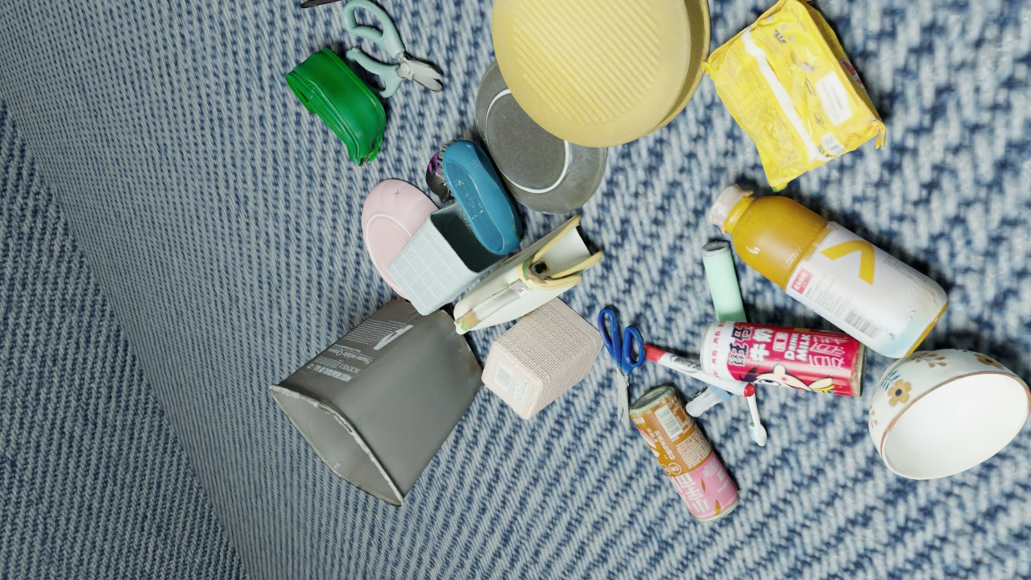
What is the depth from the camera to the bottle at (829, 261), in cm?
59.5
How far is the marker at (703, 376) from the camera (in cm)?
75.3
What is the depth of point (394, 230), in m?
1.002
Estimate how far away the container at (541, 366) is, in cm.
86.9
